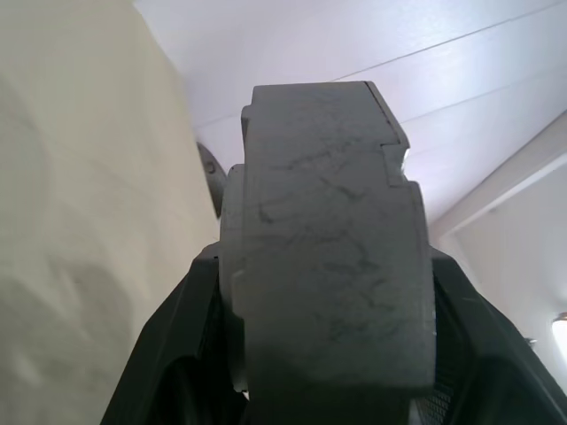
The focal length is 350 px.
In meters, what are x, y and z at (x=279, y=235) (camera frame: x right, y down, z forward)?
(-0.001, 0.003, 0.063)

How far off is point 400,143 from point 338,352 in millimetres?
45

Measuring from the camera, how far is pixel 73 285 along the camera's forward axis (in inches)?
9.08

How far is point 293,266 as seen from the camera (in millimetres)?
61

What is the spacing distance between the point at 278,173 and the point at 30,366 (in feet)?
0.627

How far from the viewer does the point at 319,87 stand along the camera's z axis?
0.092m

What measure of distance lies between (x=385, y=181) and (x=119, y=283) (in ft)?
0.908

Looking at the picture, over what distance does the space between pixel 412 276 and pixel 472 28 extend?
0.971 meters

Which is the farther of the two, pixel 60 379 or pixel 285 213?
pixel 60 379

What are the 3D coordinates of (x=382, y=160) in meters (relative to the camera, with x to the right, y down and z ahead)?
(0.020, -0.011, 0.071)

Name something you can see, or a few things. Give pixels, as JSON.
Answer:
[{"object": "grey side wall", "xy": [80, 177]}]

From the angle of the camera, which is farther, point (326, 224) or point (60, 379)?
point (60, 379)

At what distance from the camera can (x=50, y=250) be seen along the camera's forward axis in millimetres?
222

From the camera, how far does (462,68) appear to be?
0.911 m

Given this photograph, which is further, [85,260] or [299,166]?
[85,260]

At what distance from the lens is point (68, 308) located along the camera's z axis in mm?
219

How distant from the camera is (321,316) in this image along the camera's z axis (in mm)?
59

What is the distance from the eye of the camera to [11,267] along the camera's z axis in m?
0.188
